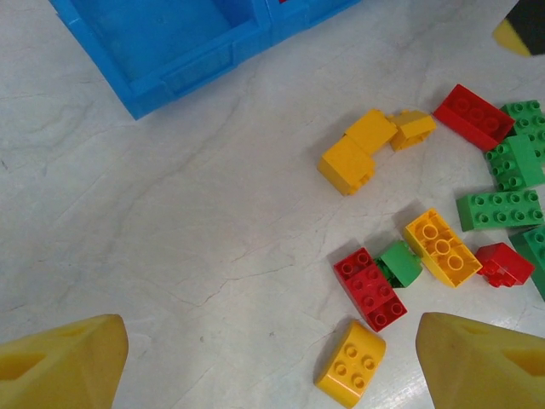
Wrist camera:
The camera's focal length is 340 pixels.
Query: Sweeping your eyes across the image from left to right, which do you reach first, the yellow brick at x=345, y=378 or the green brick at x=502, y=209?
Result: the yellow brick
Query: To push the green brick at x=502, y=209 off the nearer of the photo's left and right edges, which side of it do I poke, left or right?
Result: left
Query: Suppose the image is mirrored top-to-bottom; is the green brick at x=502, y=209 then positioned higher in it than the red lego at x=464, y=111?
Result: yes
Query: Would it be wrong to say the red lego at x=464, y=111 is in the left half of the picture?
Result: yes
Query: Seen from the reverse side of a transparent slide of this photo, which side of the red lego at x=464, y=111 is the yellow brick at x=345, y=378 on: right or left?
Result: right
